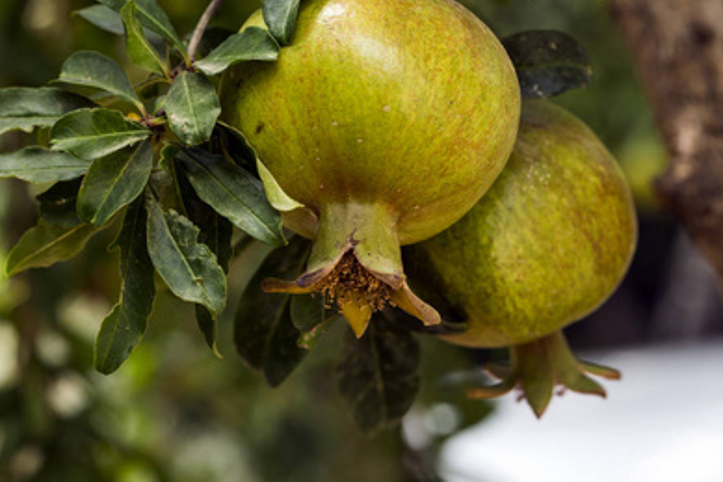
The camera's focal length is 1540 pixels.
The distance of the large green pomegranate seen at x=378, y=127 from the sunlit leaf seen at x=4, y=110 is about 11 centimetres.
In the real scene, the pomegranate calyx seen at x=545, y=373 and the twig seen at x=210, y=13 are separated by 16 centimetres, point to point.
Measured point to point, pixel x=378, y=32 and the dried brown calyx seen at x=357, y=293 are 7 centimetres apart.
